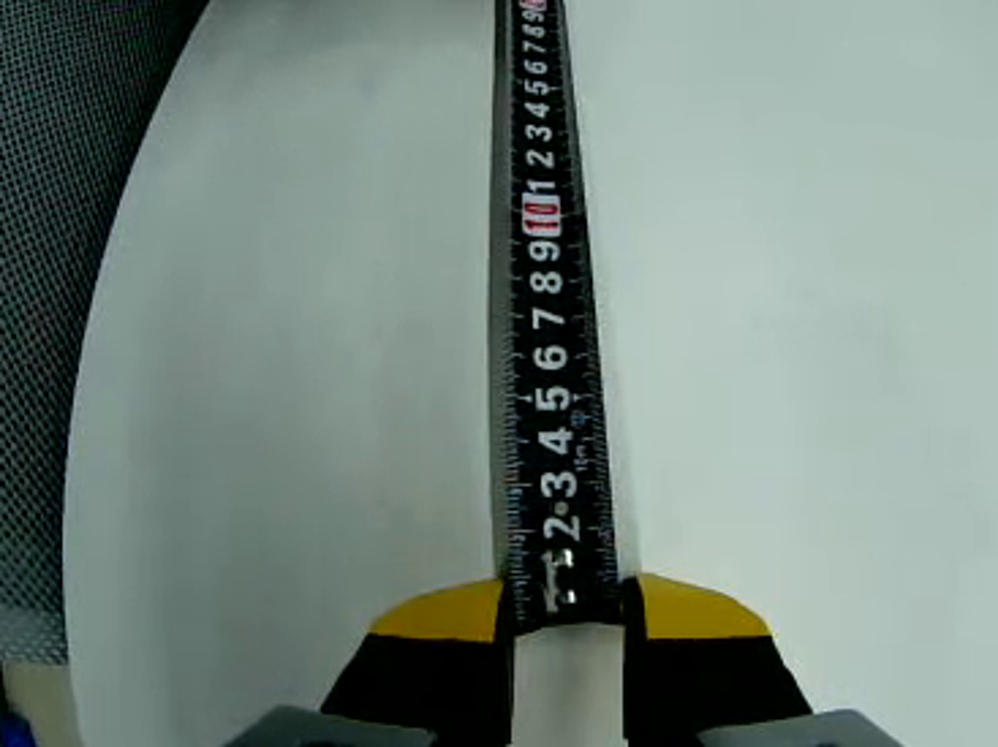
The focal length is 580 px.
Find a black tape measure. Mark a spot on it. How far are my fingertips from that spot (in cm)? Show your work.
Where the fingertips would meet: at (584, 557), depth: about 12.5 cm
Black tape measure: at (558, 536), depth: about 11.3 cm
Ahead = object depth - fingertip depth = 11.3 - 12.5 = -1.2 cm
Right of the fingertips: about -0.6 cm
Down from the fingertips: about -1.1 cm
Total distance = sqrt(ahead^2 + right^2 + down^2) = sqrt((-1.2)^2 + (-0.6)^2 + (-1.1)^2) = 1.7 cm
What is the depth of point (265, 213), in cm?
16.5
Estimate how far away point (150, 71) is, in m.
0.203
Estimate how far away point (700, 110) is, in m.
0.181
